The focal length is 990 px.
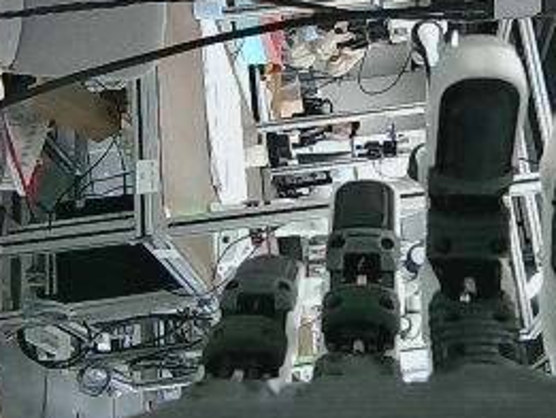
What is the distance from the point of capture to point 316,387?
0.108 m

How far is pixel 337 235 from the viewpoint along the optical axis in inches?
9.96

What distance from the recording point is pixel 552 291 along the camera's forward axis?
193 millimetres

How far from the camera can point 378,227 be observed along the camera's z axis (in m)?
0.249

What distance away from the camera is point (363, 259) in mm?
241

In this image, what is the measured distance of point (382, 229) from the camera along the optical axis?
0.815ft

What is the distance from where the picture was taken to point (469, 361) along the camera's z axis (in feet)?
0.584

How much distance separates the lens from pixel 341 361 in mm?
203

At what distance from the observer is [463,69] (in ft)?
0.654
